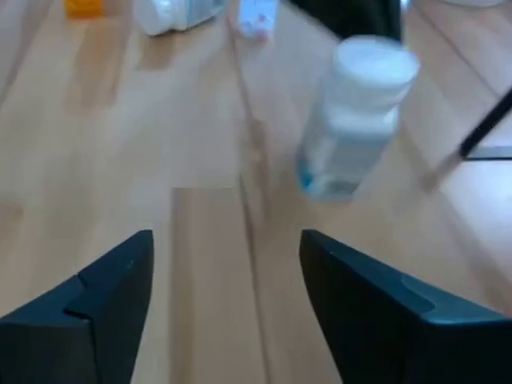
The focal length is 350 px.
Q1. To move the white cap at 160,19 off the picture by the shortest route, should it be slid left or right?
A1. left

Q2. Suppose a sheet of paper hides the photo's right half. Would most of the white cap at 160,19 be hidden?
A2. no

